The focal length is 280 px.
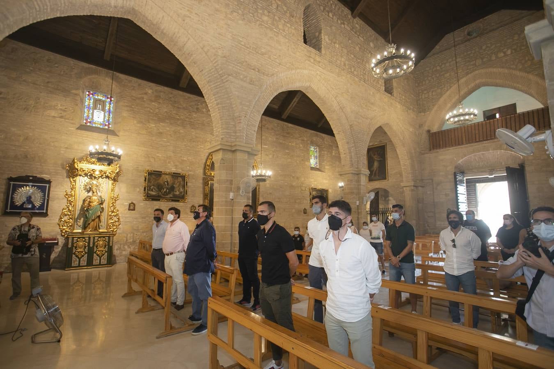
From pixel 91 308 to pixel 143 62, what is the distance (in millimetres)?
8546

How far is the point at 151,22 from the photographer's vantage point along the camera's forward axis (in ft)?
20.6

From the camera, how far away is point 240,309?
2.32 m

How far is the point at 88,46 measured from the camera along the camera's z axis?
9.06m

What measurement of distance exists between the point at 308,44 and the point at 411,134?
7418 mm

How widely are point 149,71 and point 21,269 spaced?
7.69 m

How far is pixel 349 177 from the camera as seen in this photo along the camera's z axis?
35.8ft

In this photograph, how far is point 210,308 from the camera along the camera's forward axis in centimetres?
270

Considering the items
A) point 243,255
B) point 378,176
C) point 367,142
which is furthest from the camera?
point 378,176

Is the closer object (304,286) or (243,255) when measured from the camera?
(304,286)

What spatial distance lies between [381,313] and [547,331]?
1.15m

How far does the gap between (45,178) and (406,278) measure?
31.5 ft

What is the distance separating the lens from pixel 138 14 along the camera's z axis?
6.14 m

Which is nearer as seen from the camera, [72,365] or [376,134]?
[72,365]

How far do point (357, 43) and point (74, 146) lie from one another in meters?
11.2

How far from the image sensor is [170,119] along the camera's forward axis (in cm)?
1078

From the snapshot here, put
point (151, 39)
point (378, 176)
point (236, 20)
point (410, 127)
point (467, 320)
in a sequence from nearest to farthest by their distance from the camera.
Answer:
point (467, 320), point (236, 20), point (151, 39), point (410, 127), point (378, 176)

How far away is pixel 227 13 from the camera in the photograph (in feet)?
24.5

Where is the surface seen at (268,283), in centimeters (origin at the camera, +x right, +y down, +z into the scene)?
(-9, 97, 274)

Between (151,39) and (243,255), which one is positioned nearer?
(243,255)

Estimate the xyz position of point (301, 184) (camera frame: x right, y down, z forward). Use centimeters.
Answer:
(132, 1, 1507)

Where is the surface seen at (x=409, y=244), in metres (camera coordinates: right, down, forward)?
(1.94, 0.87, 4.12)

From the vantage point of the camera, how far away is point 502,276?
8.06 feet
